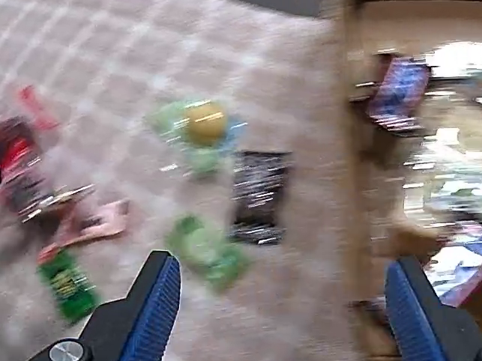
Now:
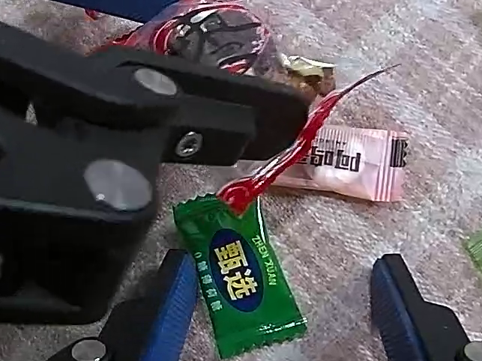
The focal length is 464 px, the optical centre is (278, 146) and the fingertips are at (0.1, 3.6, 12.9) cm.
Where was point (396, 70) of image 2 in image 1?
[119, 170]
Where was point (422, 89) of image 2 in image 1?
[133, 174]
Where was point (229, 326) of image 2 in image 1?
[69, 311]
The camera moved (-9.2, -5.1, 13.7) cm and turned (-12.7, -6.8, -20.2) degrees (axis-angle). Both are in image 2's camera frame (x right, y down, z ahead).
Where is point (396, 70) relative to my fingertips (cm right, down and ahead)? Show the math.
Same point in image 1: (119, 170)
Lens distortion: too large to triangulate
Depth by eye ≈ 14.2 cm
Right of the camera = (x − centre x) × depth / focal length = (396 − 278) × 14.2 / 464 = 3.6 cm
Down from the camera = (y − centre y) × depth / focal length = (70 − 146) × 14.2 / 464 = -2.3 cm
From the fingertips = (right, down, depth) − fingertips = (3.6, -2.3, 14.2) − (0.1, 3.6, 12.9) = (3.5, -5.9, 1.3) cm
Between the fingers? no
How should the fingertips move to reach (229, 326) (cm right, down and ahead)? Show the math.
Same point in image 1: (69, 311)
Lens distortion: noticeable, but triangulation still works here
Without the rotation = (69, 311) rotated by (12.7, 6.8, 20.2) degrees = (114, 134)
Parallax in y = 134 − 326 = -192 px
Pixels from centre = 134 − 146 = -12 px
Depth = (focal length × move down − pixels from centre × move ahead) / parallax = (464 × (-5.1) − (-12) × 13.7) / (-192) = (-2366.4 − (-164.4)) / (-192) = -2202 / (-192) = 11.5 cm
Right of the camera ≈ -1.3 cm
Down from the camera ≈ 4.7 cm
From the fingertips = (right, down, depth) − fingertips = (-1.3, 4.7, 11.5) − (0.1, 3.6, 12.9) = (-1.4, 1.1, -1.4) cm
Between the fingers? yes
